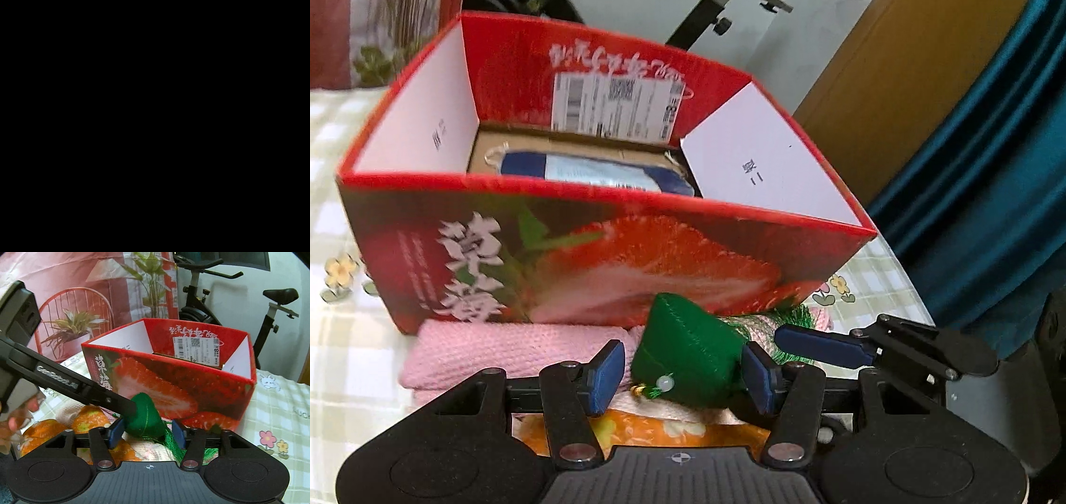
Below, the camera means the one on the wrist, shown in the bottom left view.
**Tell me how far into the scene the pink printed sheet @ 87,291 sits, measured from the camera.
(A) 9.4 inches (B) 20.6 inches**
B

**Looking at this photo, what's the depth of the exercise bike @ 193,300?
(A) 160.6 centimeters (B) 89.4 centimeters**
B

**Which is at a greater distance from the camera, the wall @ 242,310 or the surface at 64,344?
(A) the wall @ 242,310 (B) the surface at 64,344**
A

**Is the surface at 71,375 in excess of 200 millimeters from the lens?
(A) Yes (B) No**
B

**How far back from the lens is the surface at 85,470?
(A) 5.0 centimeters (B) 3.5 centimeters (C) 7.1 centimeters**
A

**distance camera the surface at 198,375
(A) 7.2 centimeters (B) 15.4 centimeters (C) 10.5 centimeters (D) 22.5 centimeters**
B

